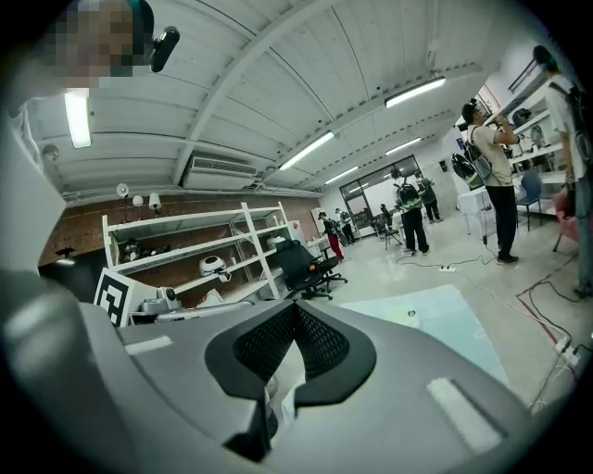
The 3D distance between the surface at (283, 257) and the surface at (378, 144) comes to 3.96 meters.
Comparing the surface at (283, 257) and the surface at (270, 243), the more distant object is the surface at (270, 243).
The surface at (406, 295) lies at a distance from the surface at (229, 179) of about 2.81 meters.
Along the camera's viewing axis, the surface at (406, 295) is 0.57 meters out.
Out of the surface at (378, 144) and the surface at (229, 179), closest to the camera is the surface at (229, 179).
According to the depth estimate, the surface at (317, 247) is 3.91 meters from the camera.
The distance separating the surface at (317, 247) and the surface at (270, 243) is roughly 1.57 meters.
